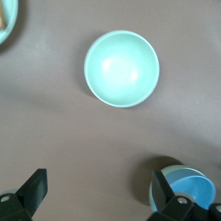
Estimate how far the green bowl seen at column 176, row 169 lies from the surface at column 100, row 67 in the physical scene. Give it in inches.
10.4
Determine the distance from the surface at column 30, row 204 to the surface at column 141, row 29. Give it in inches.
14.1
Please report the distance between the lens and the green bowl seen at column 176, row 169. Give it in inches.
14.6
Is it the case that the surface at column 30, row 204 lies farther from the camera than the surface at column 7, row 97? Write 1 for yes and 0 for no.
0
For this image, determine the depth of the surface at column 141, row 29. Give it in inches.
14.4
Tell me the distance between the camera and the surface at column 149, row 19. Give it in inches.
14.3
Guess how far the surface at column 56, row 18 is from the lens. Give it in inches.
13.8
